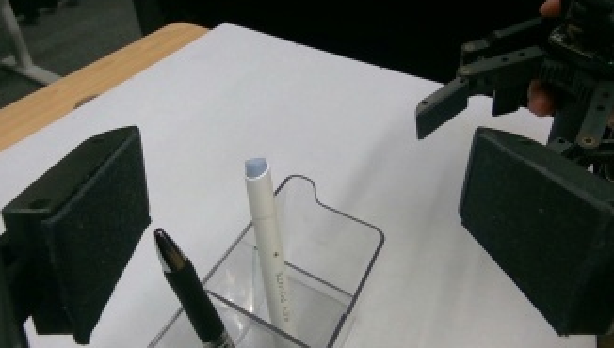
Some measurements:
camera-to-pixel [388, 89] distance (centimeters)	50.7
distance camera to pixel [387, 239] (centimeters)	33.7
camera range to pixel [17, 74] (centimeters)	168.9
pixel [371, 98] distance from lens (centimeters)	48.8
